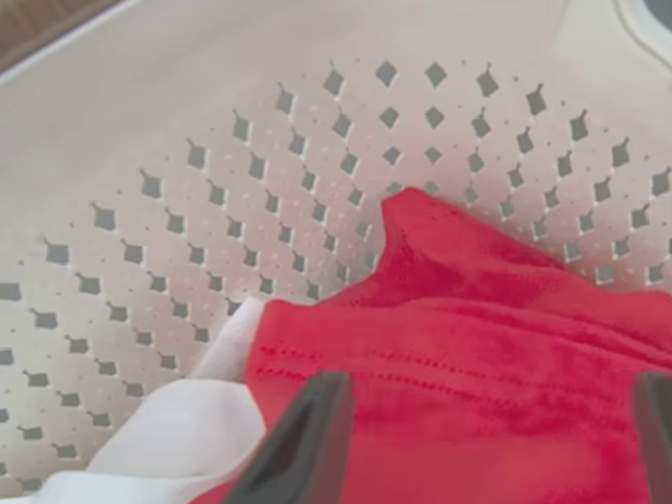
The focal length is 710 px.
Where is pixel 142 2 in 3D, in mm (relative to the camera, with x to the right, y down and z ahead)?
(-37, -49, 156)

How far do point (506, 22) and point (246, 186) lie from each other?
0.275 feet

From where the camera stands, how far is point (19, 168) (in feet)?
0.55

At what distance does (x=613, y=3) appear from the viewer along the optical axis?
0.13 meters

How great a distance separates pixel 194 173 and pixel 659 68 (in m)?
0.12

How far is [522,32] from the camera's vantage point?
0.15 m

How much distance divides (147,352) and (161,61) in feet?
0.28

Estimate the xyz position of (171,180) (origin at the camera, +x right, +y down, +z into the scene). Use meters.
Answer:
(-0.039, -0.017, 0.192)

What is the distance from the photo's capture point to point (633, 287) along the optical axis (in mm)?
164

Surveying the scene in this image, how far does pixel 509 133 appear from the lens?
16.8 cm

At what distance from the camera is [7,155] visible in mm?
163

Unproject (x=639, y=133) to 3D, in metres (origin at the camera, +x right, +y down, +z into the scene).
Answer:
(0.063, -0.025, 0.141)

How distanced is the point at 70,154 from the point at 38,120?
0.038 ft

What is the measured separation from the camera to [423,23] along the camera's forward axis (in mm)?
161

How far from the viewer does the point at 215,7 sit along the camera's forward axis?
0.530 feet

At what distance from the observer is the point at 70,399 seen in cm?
20.9

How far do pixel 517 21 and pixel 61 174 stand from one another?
105 millimetres
